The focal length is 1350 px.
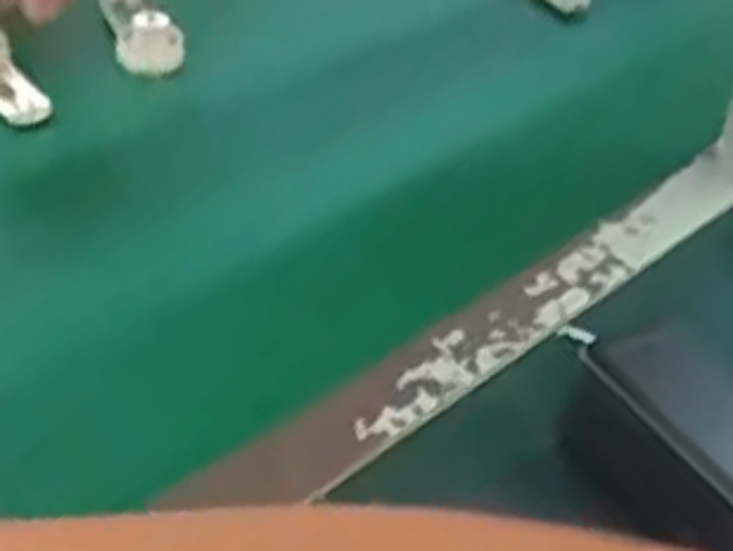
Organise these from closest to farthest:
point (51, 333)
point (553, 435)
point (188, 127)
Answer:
point (553, 435), point (51, 333), point (188, 127)

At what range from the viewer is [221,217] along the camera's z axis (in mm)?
697

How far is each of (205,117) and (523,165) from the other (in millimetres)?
185

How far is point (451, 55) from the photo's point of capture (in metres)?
0.847

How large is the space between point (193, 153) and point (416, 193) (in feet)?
0.417

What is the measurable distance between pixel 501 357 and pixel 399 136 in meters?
0.179

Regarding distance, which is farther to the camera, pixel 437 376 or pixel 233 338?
pixel 233 338

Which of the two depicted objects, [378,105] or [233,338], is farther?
[378,105]

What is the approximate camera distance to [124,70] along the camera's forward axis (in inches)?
31.88

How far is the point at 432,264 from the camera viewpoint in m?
0.705

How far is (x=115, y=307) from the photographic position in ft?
2.193

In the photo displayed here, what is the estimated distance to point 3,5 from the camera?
0.766 meters

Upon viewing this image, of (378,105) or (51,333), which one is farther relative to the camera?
(378,105)

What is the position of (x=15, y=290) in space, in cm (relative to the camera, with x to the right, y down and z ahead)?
(-17.4, 0.8, 68.1)

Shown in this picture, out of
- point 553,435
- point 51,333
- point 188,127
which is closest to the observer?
point 553,435

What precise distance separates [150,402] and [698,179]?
0.332 meters

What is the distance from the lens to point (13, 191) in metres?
0.721

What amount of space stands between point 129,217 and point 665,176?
30.1cm

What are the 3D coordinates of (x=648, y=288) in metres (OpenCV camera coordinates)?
(0.142, 0.007, 0.673)

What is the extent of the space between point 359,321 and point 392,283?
0.089 ft

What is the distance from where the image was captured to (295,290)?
0.680 metres

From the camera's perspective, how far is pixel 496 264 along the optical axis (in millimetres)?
713

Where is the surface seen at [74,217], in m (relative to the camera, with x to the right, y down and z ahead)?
(-0.150, -0.030, 0.705)
